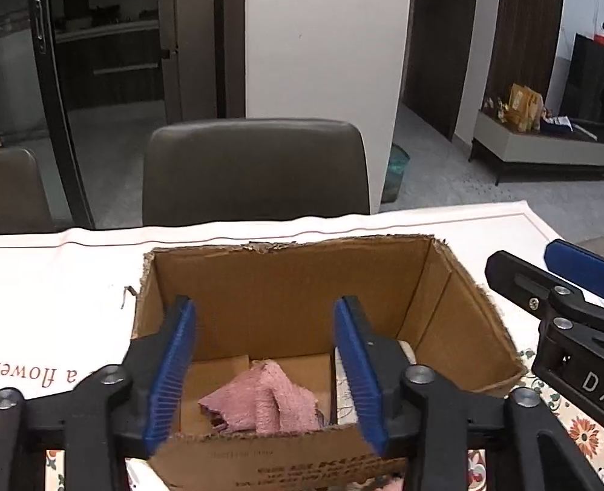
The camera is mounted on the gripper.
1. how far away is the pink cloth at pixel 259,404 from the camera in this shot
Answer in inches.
The pink cloth at pixel 259,404 sits about 11.0 inches away.
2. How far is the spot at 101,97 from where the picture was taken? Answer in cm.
About 267.0 centimetres.
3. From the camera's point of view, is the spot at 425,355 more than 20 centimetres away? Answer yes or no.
Yes
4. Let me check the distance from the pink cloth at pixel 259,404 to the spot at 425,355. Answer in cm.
It comes to 15.1 centimetres.
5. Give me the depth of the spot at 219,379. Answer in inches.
Somewhere near 12.8 inches.
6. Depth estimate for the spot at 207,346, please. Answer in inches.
12.8 inches, roughly.
